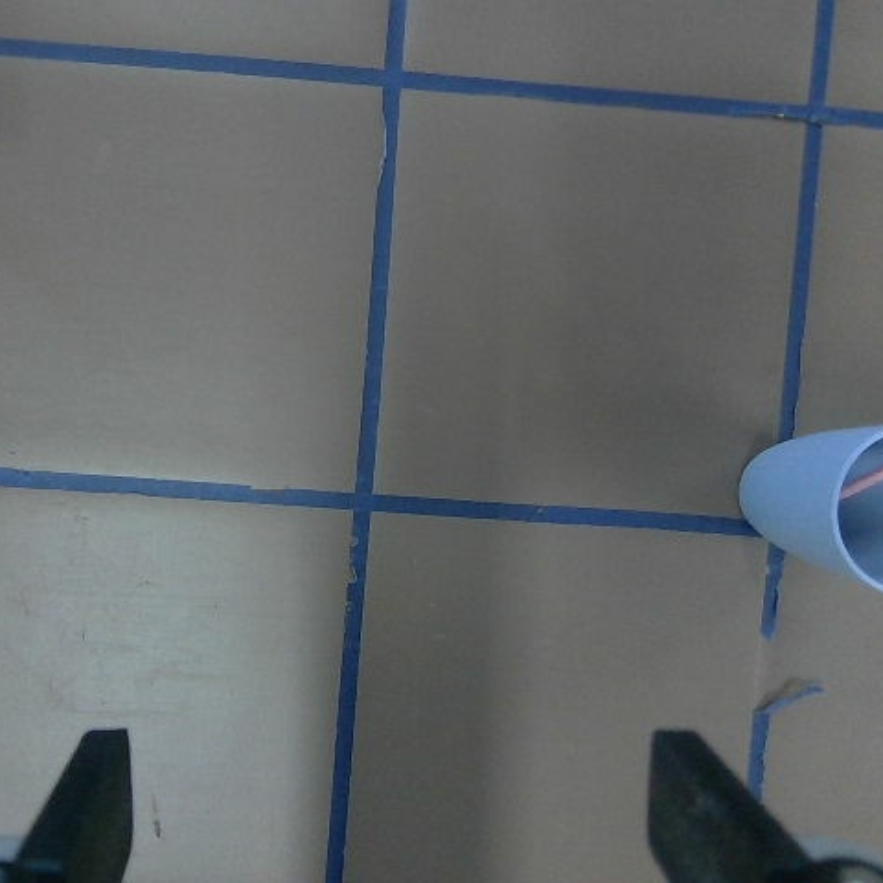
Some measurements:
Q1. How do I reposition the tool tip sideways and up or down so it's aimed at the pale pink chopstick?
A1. 25.7 cm to the right, 0.7 cm up

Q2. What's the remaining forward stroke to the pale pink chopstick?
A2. ~26.9 cm

